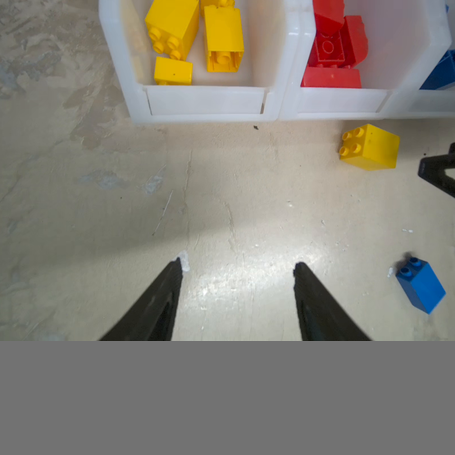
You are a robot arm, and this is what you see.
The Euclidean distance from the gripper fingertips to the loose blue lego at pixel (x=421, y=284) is 9 inches.
